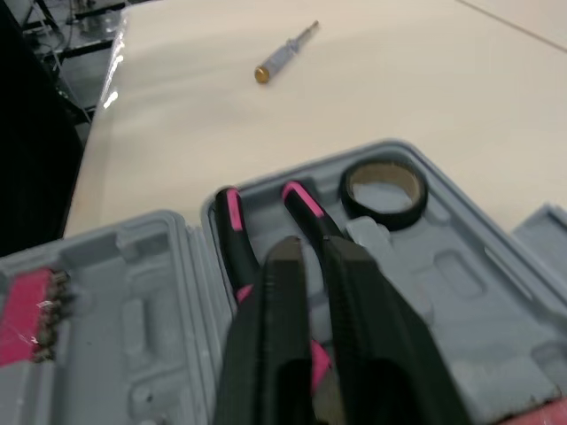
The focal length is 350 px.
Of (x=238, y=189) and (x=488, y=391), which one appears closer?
(x=488, y=391)

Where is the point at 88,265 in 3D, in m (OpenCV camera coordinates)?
(-0.097, 0.025, 0.169)

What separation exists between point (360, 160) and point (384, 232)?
0.04 m

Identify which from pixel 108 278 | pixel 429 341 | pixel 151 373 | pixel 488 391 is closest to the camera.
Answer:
pixel 429 341

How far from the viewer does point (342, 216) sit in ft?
0.56

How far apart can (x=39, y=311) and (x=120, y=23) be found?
458mm

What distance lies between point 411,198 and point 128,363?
144 mm

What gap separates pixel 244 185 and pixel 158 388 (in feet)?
0.32

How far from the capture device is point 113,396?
12.5cm

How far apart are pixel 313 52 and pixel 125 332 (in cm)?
28.3

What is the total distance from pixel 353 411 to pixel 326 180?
0.13 meters

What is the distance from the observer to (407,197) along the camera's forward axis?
172 mm

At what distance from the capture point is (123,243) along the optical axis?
0.17 metres

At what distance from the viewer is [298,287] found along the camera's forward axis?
0.235 ft

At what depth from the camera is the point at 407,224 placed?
0.16m

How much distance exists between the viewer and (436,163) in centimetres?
19.9

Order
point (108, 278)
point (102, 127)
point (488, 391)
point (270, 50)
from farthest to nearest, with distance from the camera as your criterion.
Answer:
point (270, 50)
point (102, 127)
point (108, 278)
point (488, 391)

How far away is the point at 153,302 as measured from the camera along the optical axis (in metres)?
0.15

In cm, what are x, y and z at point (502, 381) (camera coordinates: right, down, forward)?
(6.9, 5.3, 10.9)

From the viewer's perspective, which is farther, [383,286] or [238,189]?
[238,189]

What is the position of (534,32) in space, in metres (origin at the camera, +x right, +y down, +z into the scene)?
(0.217, -0.158, 0.297)

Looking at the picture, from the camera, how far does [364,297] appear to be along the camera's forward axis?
0.07 metres

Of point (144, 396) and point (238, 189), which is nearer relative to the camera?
point (144, 396)
